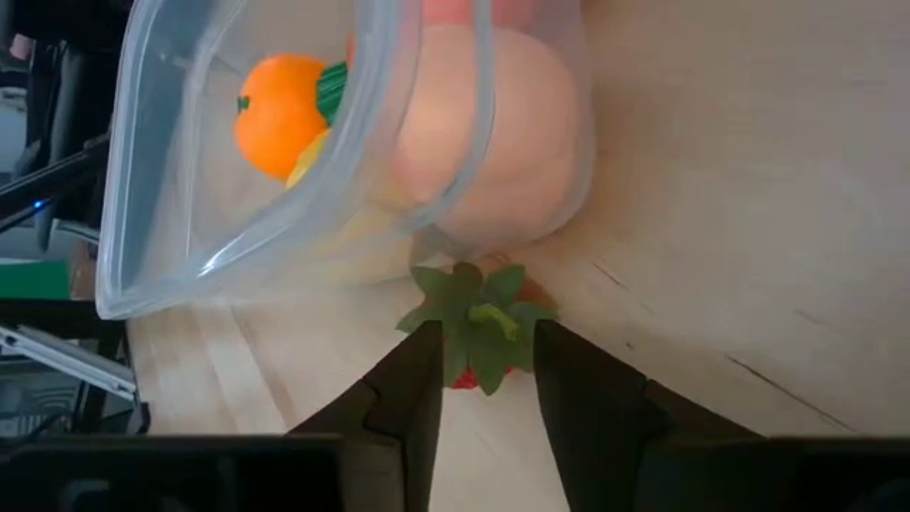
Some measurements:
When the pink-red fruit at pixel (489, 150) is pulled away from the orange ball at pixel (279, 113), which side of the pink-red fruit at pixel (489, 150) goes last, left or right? left
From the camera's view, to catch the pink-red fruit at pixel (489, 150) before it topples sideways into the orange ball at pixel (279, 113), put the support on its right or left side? left
